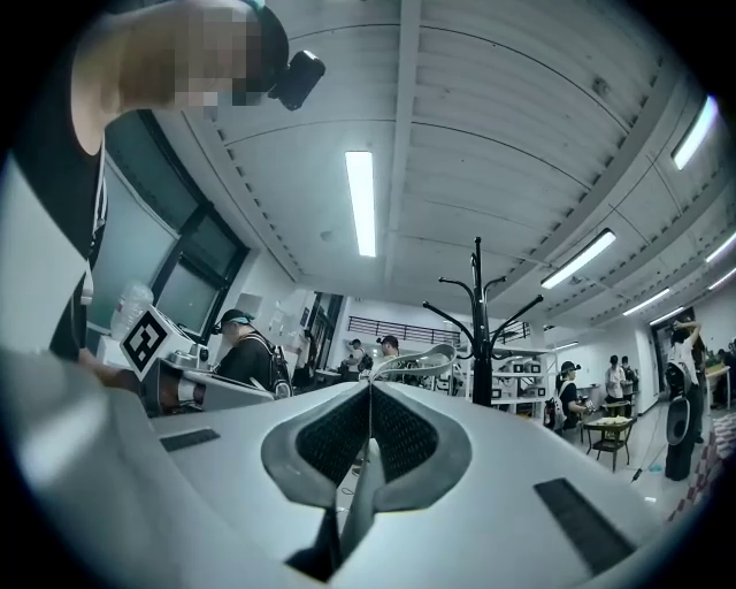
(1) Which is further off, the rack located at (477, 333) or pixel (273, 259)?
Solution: Pixel (273, 259)
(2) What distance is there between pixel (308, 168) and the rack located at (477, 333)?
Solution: 1.94 m
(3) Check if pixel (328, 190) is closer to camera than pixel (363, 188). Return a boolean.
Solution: False
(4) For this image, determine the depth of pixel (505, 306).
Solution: 3.17 m
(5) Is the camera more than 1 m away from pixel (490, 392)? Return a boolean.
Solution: False
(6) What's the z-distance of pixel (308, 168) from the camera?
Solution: 1.45 m
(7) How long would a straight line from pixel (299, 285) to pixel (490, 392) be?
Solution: 3.61 m
